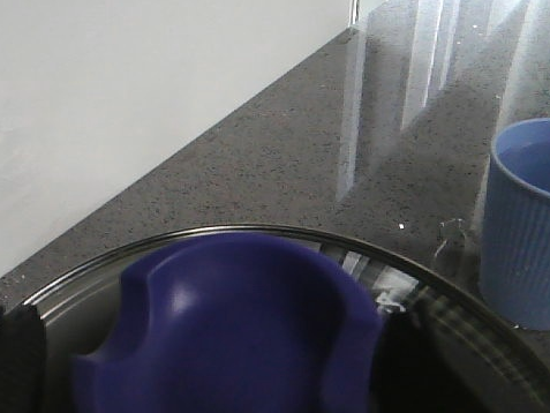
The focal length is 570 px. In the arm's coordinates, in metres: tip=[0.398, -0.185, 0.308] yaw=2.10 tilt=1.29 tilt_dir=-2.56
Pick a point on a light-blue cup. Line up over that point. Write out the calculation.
Light-blue cup: pixel (532, 272)
Where the gripper would land: (215, 353)
Offset right in the image ≈ 0.158 m
Offset up in the image ≈ 0.152 m
Image right, in the arm's axes = (cos(yaw), sin(yaw)) = (cos(2.10), sin(2.10)) = (-0.505, 0.863)
Image up, in the arm's axes = (-sin(yaw), cos(yaw)) = (-0.863, -0.505)
Move = offset right × image right + offset up × image up = 0.158 × (-0.505, 0.863) + 0.152 × (-0.863, -0.505) = (-0.211, 0.060) m
Goal = tip + move = (0.398, -0.185) + (-0.211, 0.060) = (0.187, -0.125) m
Length of the move = √((-0.211)² + 0.060²) = 0.219 m
Lined up before the move (within 0.02 m)? 0.219 ≥ 0.02, so no
